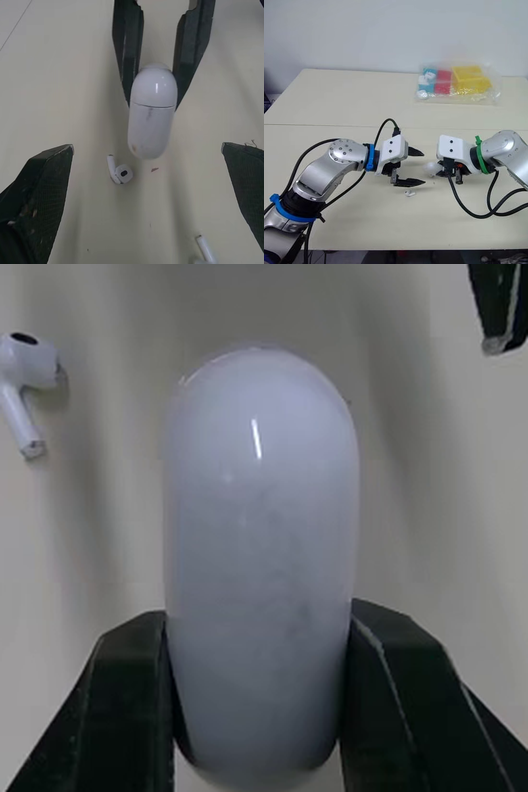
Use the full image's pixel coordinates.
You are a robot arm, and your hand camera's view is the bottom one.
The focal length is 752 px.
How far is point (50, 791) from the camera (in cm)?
6.6
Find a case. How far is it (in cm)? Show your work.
Pixel: (259, 533)
Opposite edges: (165, 571), (354, 571)
Apparent size = 354 − 165 = 189 px
True size ≈ 2.0 cm
Depth = focal length × true size ÷ apparent size = 752 × 2.0 ÷ 189 = 8.0 cm
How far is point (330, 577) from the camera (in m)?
0.078
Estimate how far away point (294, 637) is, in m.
0.077
